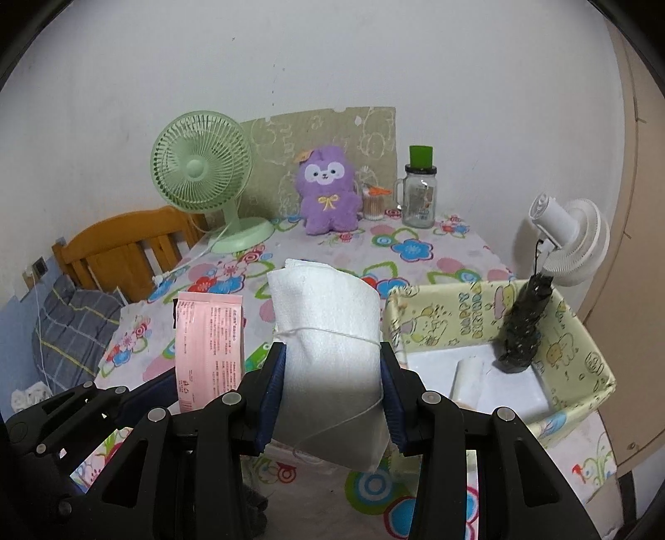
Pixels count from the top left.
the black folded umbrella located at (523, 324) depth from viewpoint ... 20.2 cm
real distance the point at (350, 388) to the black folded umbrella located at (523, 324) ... 21.7 cm
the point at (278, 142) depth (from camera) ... 57.3 cm
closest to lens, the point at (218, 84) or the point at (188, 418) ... the point at (188, 418)
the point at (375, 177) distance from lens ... 62.6 cm
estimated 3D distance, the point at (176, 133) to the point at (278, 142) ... 28.0 cm
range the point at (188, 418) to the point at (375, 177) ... 66.7 cm
